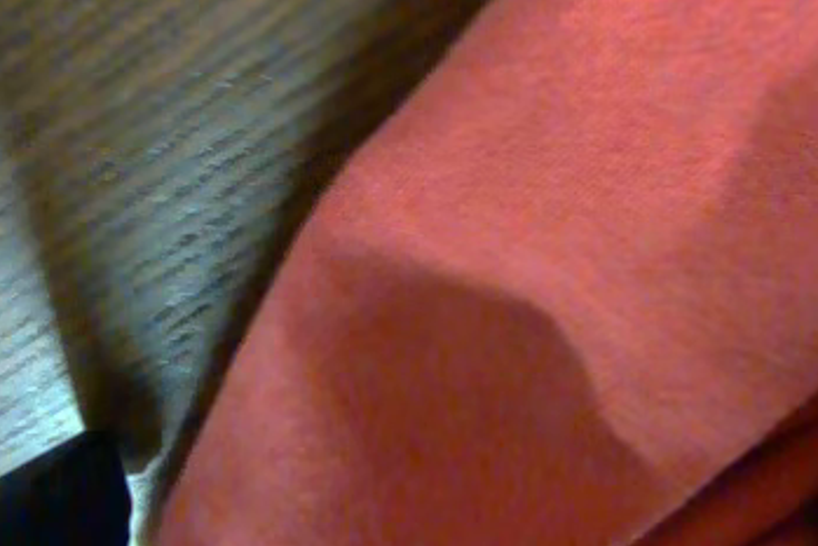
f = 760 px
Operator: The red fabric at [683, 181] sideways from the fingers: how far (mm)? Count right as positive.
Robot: 18
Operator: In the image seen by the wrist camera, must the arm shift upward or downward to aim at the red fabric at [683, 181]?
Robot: up
